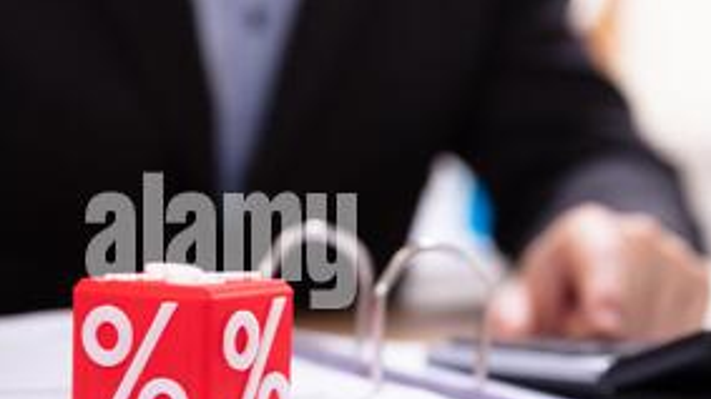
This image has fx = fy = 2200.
What is the distance between the camera and the red cube?
A) 95.4 cm
B) 28.8 cm
C) 43.0 cm
D) 64.0 cm
D

